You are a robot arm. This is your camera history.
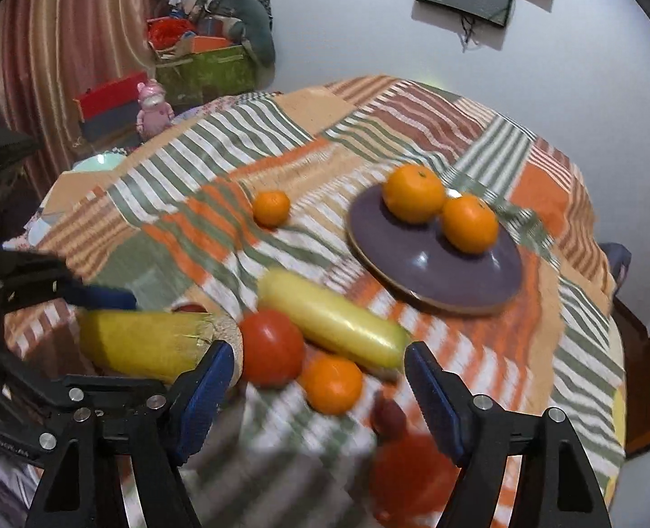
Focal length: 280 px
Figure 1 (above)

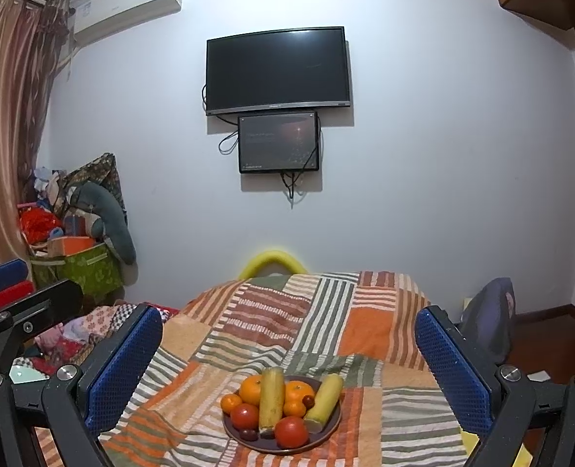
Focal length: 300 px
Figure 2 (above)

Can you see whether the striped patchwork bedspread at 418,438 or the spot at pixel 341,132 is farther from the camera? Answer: spot at pixel 341,132
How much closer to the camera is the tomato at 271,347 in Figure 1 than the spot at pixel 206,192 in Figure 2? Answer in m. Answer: 1.437
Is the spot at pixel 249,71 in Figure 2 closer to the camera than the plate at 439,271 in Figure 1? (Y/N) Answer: N.
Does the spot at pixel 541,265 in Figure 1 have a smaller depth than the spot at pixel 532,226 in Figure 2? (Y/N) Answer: Y.
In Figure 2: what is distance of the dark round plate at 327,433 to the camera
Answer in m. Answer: 0.372
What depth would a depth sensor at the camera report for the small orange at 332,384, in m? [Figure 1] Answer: 0.139
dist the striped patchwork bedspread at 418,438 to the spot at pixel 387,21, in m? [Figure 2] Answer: 1.744
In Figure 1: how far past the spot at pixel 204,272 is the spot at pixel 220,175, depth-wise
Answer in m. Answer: 0.113
